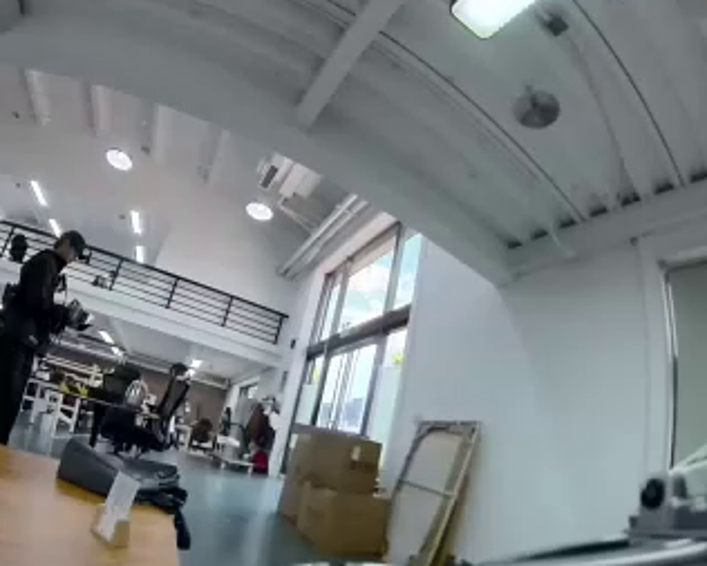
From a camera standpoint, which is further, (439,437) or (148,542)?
(439,437)

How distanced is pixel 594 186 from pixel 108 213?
678.0 cm

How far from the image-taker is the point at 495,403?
2.237 metres

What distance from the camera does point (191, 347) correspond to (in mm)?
6096

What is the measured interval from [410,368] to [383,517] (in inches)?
58.04

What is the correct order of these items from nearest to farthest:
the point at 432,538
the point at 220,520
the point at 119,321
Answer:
the point at 432,538 → the point at 220,520 → the point at 119,321

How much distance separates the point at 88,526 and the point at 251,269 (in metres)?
6.595

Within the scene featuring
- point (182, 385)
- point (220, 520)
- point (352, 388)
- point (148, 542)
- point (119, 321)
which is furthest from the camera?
point (119, 321)

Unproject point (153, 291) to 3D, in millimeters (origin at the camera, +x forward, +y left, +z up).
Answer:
(5884, 3724, 16)

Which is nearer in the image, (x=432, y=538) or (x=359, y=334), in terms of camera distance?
(x=432, y=538)

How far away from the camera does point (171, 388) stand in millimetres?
2541

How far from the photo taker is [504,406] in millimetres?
2160

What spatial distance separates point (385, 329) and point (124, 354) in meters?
4.899

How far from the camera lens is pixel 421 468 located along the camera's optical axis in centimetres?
240.1

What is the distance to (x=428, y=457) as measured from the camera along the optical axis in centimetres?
243.3

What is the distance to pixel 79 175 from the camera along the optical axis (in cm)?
510.3

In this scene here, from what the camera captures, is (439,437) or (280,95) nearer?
(280,95)

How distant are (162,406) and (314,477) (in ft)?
4.750

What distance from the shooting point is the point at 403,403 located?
3.080m

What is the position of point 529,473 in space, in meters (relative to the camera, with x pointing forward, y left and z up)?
(1.743, -1.124, -1.093)

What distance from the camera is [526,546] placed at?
4.788 feet

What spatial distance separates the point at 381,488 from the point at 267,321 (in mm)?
4668

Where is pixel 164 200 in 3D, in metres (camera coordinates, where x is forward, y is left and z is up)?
(5.951, 3.389, 1.693)
